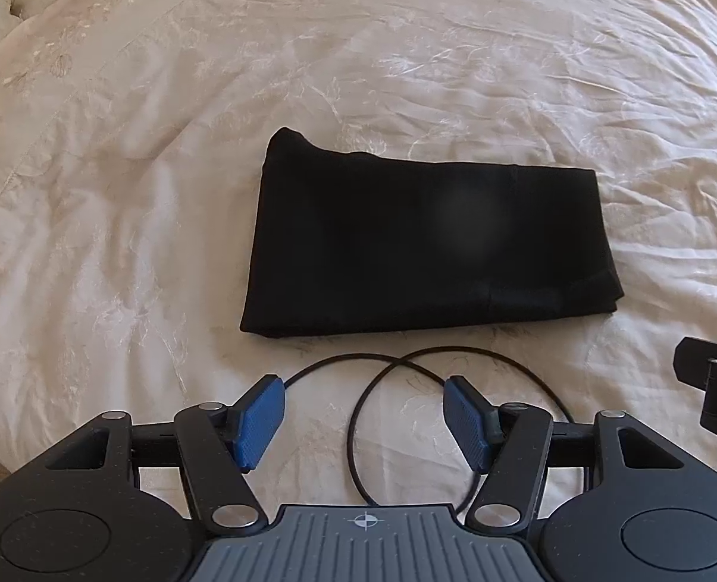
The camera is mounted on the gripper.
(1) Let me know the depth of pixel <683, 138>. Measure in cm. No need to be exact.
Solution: 42
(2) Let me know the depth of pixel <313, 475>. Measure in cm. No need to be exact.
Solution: 30
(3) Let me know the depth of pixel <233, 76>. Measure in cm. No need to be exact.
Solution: 52
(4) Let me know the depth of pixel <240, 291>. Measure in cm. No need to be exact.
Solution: 38
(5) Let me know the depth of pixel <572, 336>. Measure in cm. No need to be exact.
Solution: 33
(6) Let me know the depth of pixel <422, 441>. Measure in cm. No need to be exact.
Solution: 30
